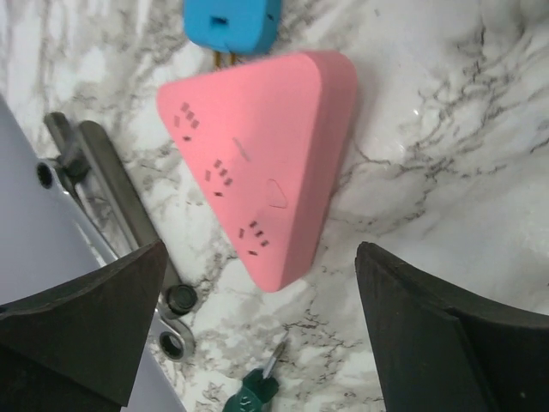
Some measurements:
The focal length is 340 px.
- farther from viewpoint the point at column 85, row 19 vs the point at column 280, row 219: point at column 85, row 19
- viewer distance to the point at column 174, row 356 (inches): 11.9
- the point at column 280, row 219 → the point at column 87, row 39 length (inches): 10.6
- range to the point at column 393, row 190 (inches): 7.1
